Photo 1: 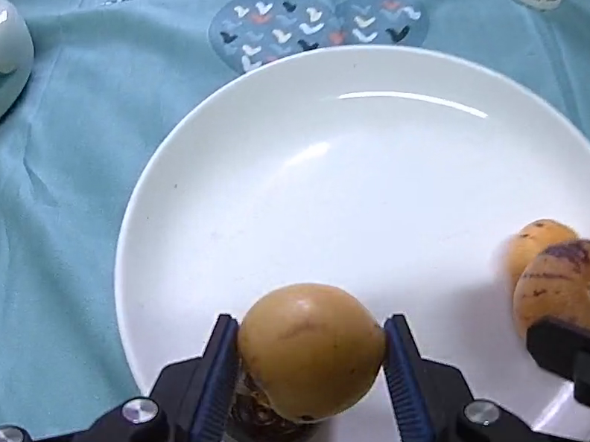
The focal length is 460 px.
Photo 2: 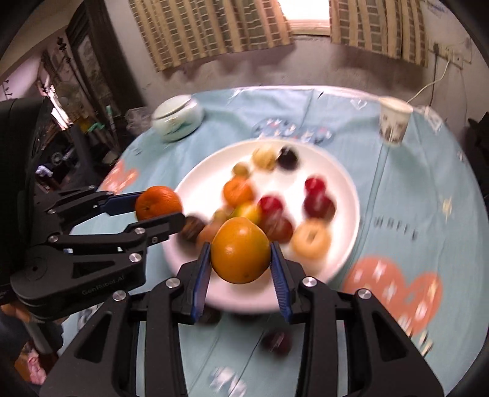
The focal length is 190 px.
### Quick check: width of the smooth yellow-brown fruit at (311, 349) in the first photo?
Approximately 3.4 centimeters

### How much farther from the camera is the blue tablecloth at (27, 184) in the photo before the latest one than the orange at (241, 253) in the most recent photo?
15.4 centimeters

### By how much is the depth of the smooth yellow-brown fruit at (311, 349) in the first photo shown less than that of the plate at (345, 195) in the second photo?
10.7 centimeters

